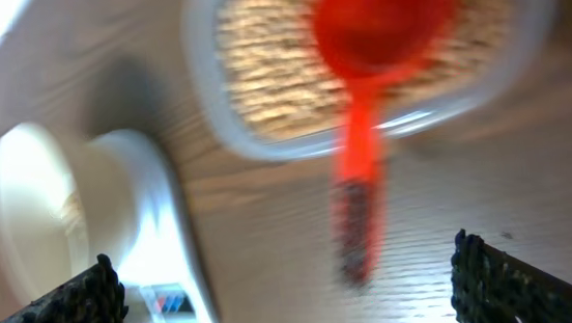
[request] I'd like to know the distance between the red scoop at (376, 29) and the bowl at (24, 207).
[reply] 38.2cm
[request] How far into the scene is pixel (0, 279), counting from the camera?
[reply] 64.8cm
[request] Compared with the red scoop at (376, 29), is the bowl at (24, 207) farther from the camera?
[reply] yes
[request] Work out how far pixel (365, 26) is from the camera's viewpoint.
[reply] 16.1cm
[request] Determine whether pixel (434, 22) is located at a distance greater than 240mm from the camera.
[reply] no
